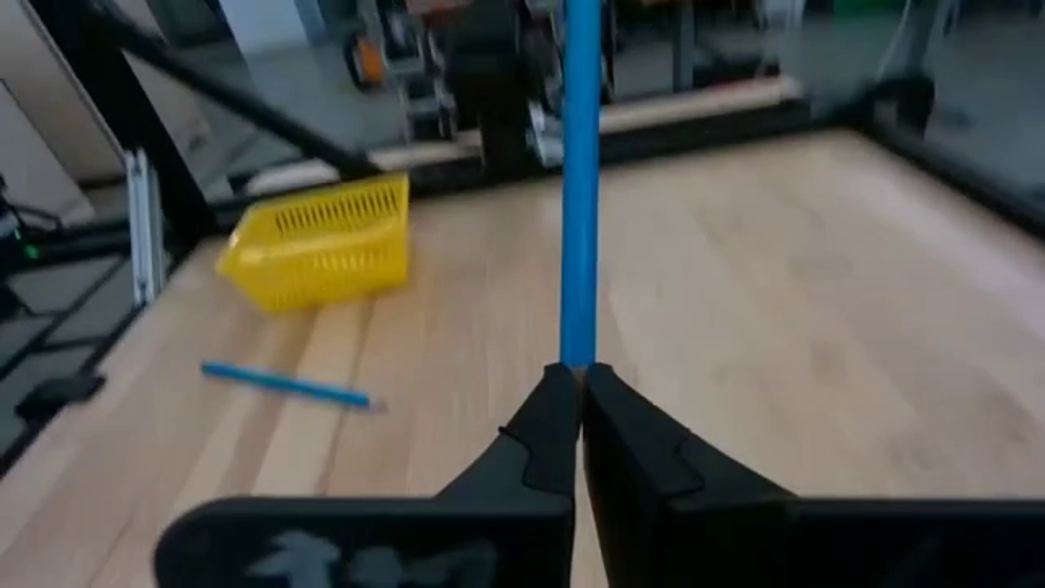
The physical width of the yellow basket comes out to 153 millimetres.
